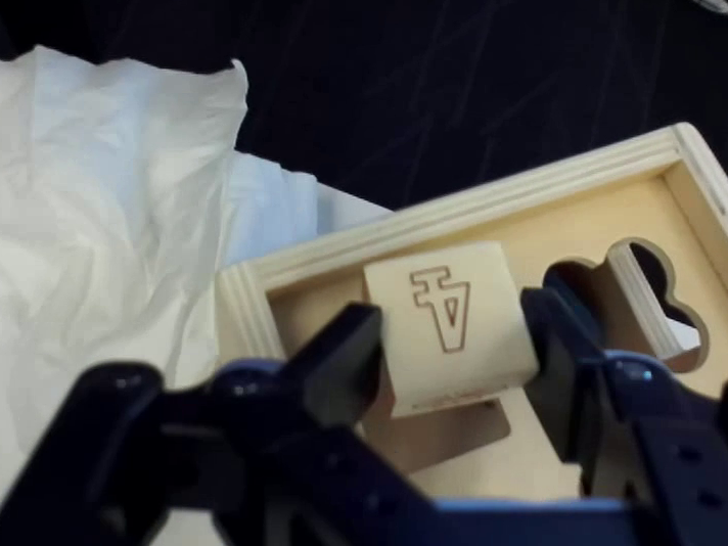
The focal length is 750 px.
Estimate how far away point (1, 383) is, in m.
0.312
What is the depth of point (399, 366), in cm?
16.0
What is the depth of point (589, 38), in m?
1.433
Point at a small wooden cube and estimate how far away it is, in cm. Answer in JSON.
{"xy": [434, 289], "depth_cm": 16.3}
